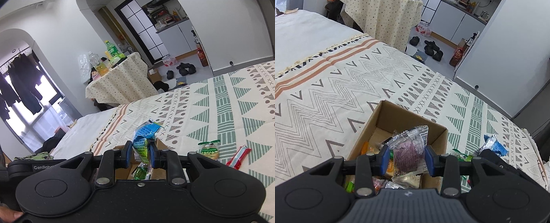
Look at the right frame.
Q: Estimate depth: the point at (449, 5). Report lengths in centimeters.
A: About 196.3 cm from the camera.
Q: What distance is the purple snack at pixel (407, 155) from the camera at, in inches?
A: Roughly 5.5 in.
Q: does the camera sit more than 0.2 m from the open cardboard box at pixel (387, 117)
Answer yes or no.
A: yes
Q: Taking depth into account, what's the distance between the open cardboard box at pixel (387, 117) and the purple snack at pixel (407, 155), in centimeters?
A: I'd say 18.1 cm.
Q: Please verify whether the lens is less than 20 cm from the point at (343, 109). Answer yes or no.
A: no
